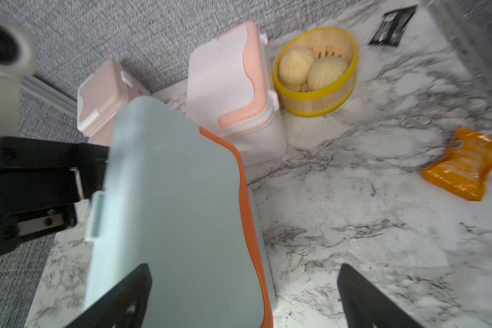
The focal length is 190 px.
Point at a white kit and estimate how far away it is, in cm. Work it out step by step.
Pixel: (230, 89)
Edges: (185, 105), (273, 89)
Size in the image = √((273 − 185)² + (105 − 89)²) = 89 px
Actual size ≈ 16.3 cm
Distance from the camera = focal length × actual size ÷ size in the image = 190 × 16.3 ÷ 89 = 34.8 cm
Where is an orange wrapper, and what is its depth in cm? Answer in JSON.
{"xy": [465, 167], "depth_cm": 27.3}
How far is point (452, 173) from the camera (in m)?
0.278
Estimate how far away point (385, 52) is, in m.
0.405
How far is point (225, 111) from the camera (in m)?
0.311
